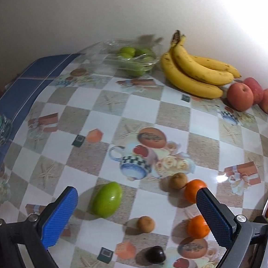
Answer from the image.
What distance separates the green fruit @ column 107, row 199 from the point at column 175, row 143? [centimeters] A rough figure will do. 15 centimeters.
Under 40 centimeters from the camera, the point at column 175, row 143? Yes.
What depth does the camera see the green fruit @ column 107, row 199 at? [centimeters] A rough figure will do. 17 centimeters.
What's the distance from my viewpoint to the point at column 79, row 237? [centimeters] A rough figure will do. 17 centimeters.
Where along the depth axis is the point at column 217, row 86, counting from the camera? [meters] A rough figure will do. 0.30 meters.
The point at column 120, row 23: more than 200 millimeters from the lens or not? Yes.
